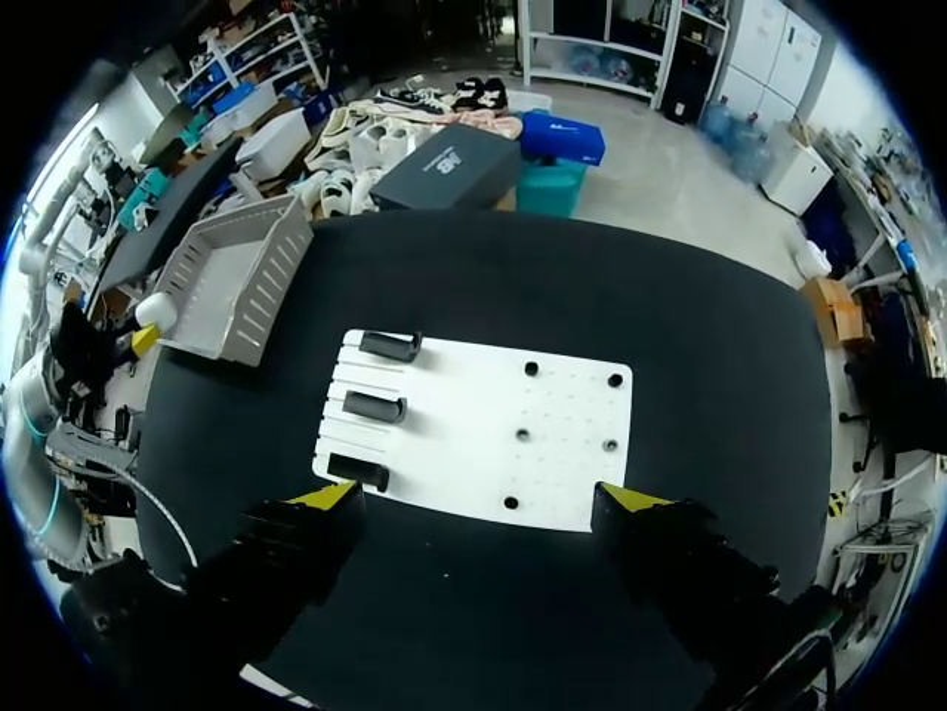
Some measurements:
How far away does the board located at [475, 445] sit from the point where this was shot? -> approximately 27.1 cm
